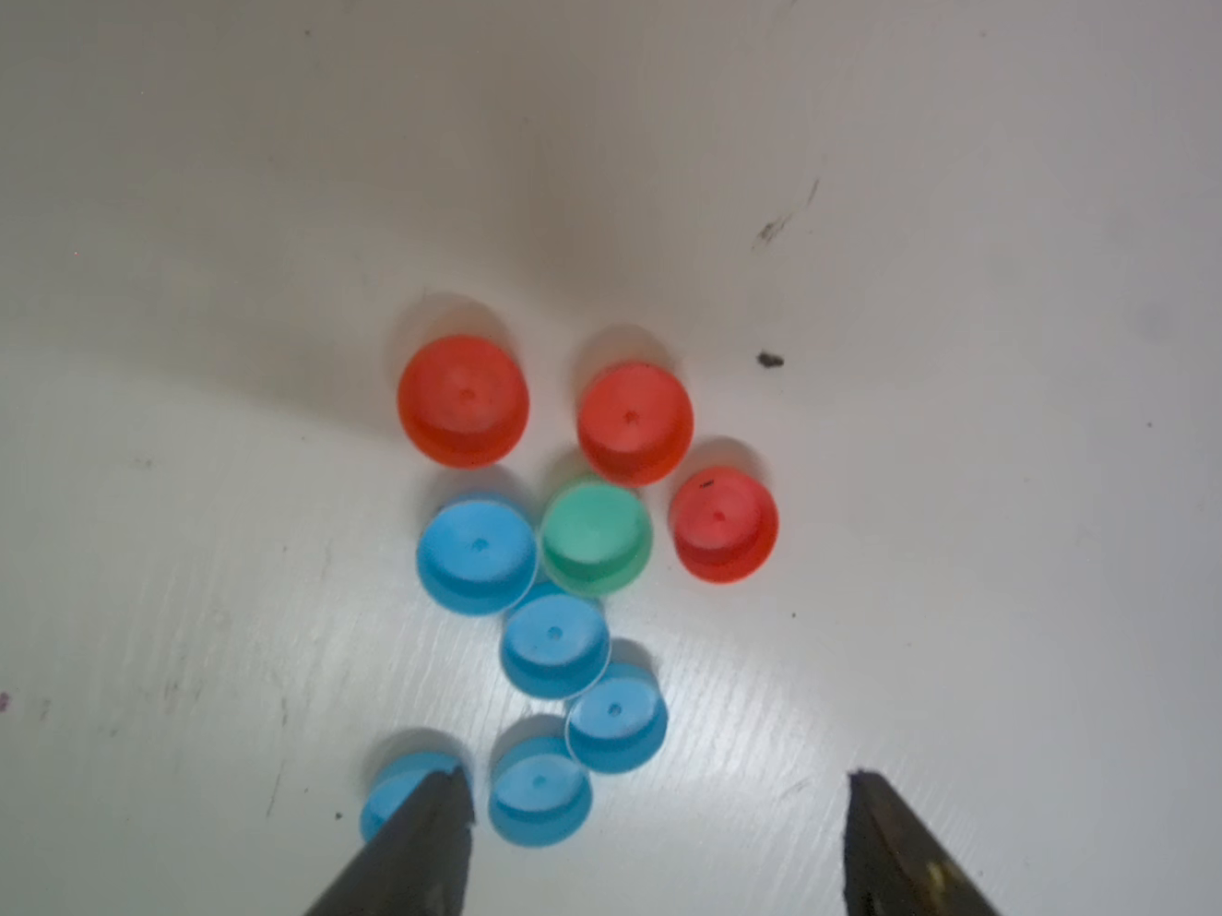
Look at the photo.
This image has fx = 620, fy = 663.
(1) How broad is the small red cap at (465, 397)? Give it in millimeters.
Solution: 27 millimeters
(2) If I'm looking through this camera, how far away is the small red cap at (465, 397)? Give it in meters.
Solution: 0.133 meters
